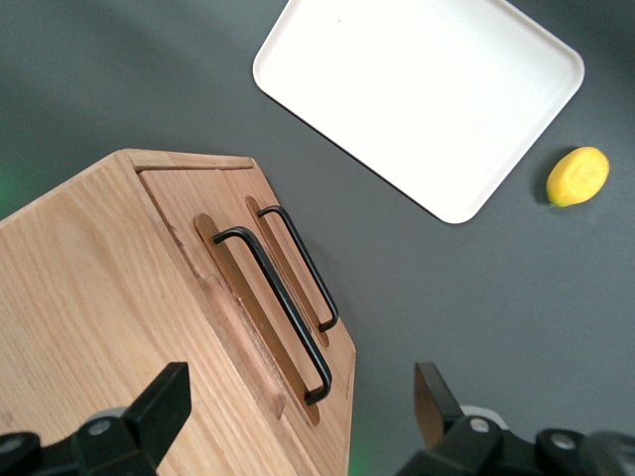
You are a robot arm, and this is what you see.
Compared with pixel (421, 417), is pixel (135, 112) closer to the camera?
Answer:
No.
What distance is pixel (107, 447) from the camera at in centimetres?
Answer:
~8.9cm.
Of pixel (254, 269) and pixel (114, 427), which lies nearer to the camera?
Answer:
Pixel (114, 427).
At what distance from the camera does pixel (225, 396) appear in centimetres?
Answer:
~25.6cm.
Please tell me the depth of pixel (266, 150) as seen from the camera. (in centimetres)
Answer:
~56.6cm.
